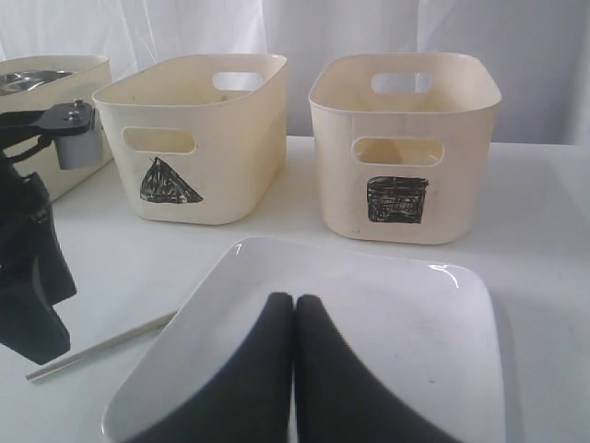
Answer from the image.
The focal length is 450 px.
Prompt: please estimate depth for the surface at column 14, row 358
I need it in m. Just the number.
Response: 0.358

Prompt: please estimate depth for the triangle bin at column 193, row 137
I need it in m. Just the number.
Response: 0.457

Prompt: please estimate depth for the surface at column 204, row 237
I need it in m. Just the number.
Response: 0.497

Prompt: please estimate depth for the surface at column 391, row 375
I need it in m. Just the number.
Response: 0.317

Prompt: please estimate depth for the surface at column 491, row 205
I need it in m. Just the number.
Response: 0.518

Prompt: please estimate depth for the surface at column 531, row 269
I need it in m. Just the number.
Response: 0.412

